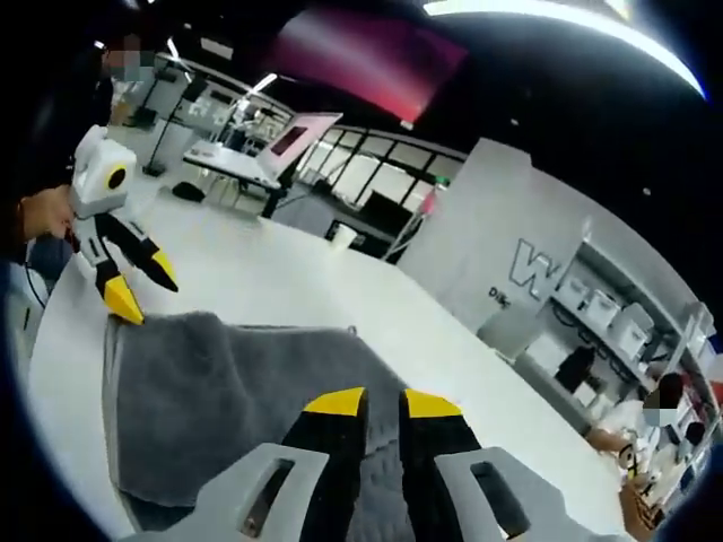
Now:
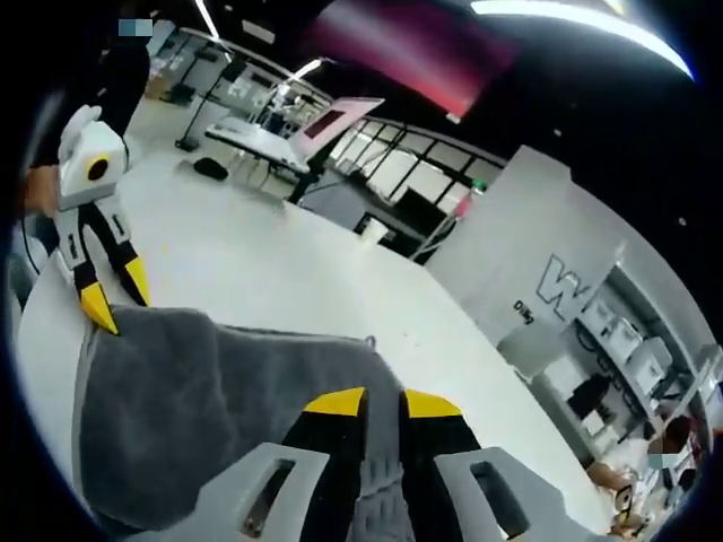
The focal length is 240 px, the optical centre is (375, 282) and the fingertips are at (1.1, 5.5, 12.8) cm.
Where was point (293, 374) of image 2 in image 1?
[293, 359]
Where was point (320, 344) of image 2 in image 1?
[312, 334]
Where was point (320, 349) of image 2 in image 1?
[311, 338]
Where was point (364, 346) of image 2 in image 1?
[347, 333]
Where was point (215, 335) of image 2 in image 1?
[225, 331]
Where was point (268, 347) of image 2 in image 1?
[270, 338]
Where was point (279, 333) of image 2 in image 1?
[276, 327]
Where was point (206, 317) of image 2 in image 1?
[215, 317]
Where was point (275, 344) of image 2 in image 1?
[275, 336]
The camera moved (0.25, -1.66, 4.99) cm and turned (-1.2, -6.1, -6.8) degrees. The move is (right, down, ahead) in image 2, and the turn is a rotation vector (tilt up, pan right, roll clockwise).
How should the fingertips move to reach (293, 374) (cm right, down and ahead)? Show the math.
Same point in image 1: (293, 359)
Lens distortion: too large to triangulate
Estimated depth ≈ 19.8 cm
Right of the camera ≈ -7.5 cm
Down from the camera ≈ 8.4 cm
Offset = (right, down, depth) − fingertips = (-7.5, 8.4, 19.8) − (1.1, 5.5, 12.8) = (-8.6, 2.9, 7.0) cm
Is that point where the fingertips would close? no
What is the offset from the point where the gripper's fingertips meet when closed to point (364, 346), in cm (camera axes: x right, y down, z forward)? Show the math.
Same point in image 1: (347, 333)
Lens distortion: small
Corrected for the turn = (347, 333) rotated by (1.2, 6.1, 6.8) degrees = (367, 325)
Parallax in y = 325 − 346 = -21 px
Pixels from centre = 325 − 282 = 43 px
Depth = (focal length × move down − pixels from centre × move ahead) ÷ parallax = (240 × (-1.66) − 43 × 4.99) ÷ (-21) = (-398.4 − 214.57) ÷ (-21) = -612.97 ÷ (-21) = 29.2 cm
Right of the camera ≈ -1.4 cm
Down from the camera ≈ 8.0 cm
Offset = (right, down, depth) − fingertips = (-1.4, 8.0, 29.2) − (1.1, 5.5, 12.8) = (-2.5, 2.5, 16.4) cm
Is that point where the fingertips would close? no
